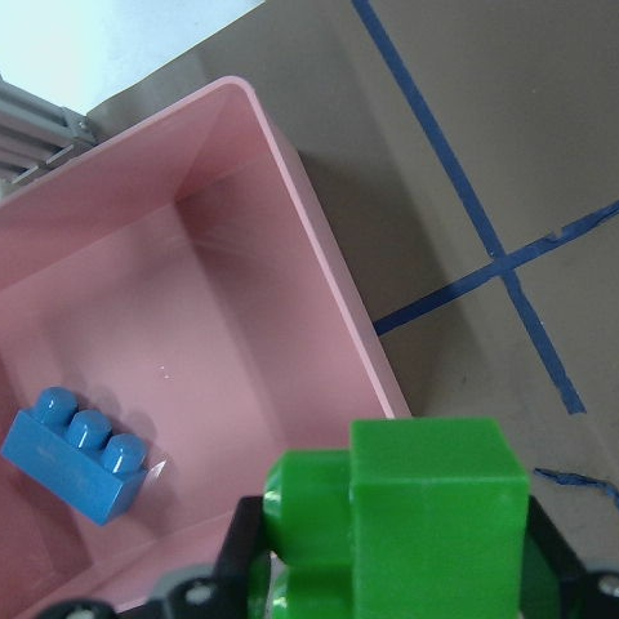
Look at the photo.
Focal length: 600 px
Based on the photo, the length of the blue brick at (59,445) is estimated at 10.0 centimeters.
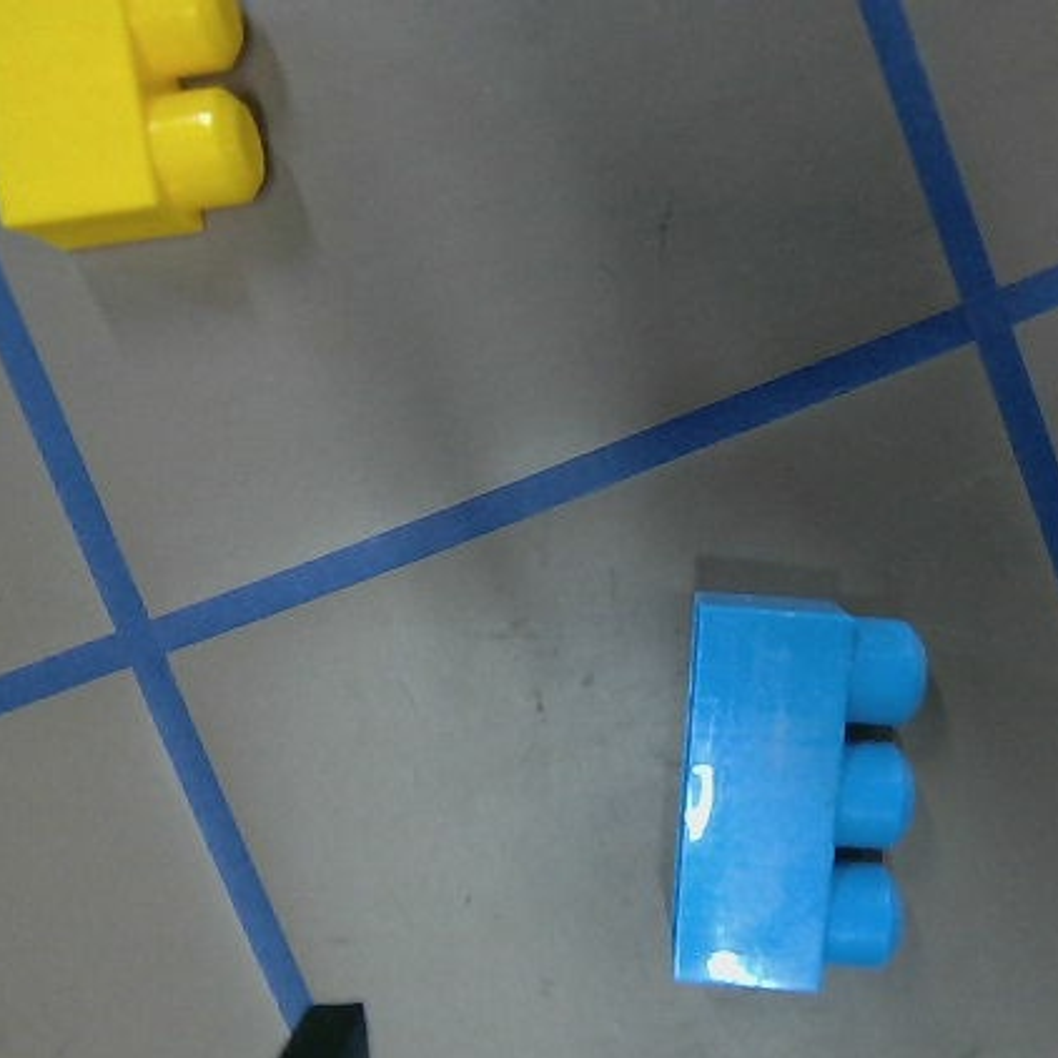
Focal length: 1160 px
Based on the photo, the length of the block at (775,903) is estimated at 9.7 centimeters.
